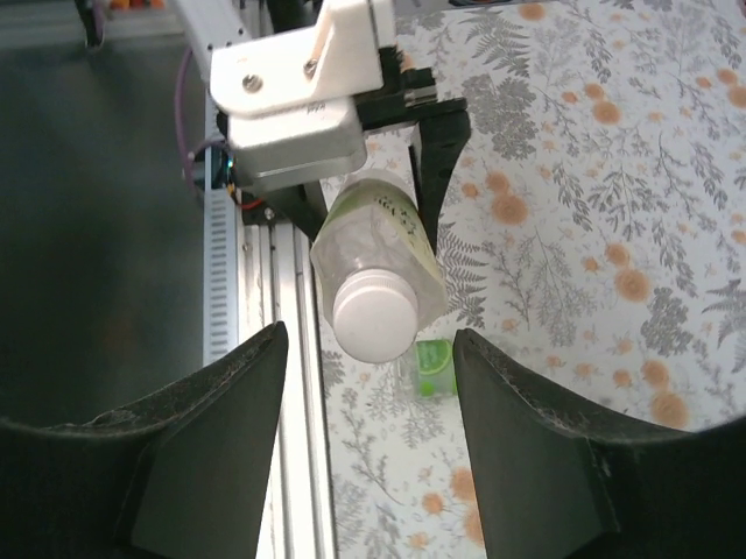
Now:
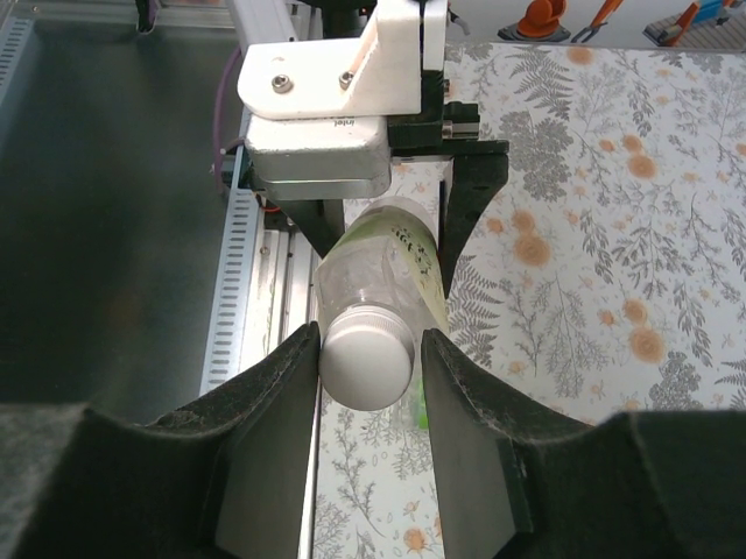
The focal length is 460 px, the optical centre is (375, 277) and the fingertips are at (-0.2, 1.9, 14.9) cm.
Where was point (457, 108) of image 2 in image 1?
[413, 75]
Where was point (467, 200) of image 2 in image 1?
[438, 159]
